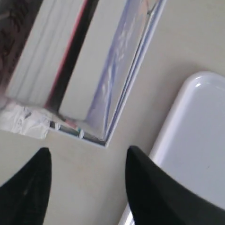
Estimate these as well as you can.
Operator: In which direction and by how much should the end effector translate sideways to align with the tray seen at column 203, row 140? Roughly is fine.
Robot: right: 14 centimetres
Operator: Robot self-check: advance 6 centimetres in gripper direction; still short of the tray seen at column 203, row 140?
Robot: yes
